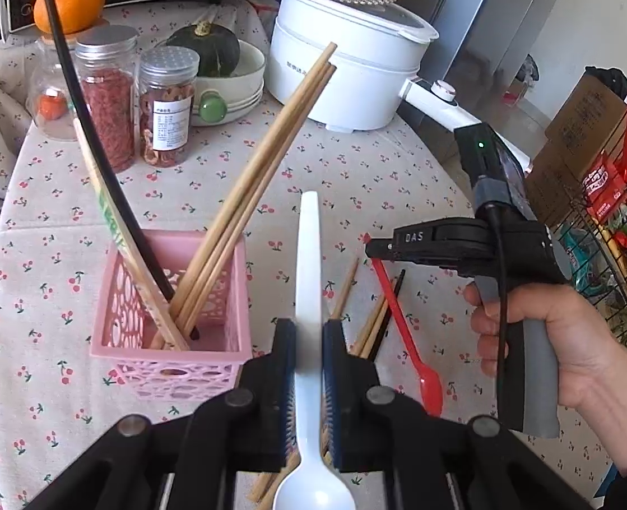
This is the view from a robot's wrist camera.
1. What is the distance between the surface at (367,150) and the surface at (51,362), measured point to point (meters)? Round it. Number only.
0.45
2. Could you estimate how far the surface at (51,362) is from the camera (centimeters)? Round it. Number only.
19
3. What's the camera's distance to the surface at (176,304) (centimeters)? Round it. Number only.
19
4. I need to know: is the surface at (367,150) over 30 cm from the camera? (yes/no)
Yes
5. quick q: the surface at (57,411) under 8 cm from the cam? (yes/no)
No
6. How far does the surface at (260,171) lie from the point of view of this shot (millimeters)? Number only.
173
